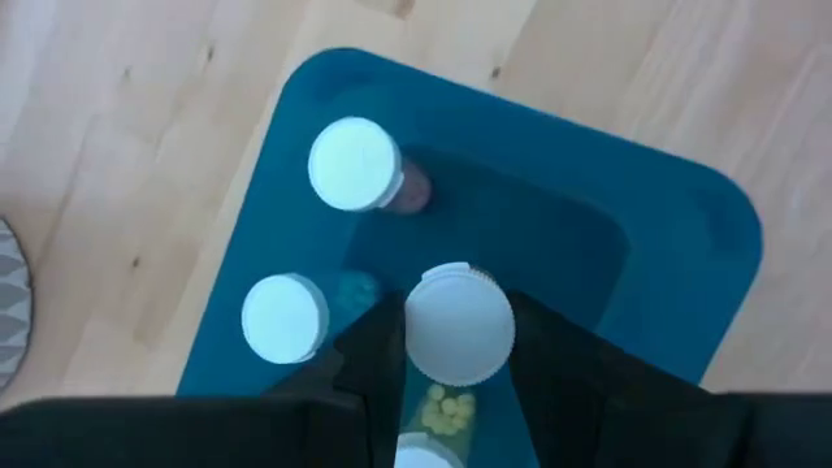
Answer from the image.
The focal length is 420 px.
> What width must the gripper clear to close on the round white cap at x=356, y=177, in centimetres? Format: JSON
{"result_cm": 2.7}
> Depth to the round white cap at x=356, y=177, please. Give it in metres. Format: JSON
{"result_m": 0.117}
